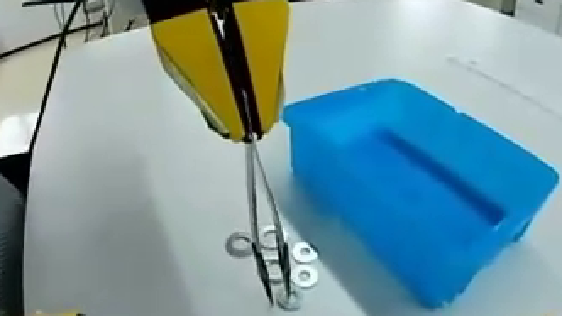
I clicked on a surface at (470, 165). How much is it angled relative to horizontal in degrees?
81°
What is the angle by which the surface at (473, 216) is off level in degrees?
3°
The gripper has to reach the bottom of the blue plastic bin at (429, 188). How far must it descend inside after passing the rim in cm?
5.0 centimeters
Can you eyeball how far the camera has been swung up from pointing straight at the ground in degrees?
54°
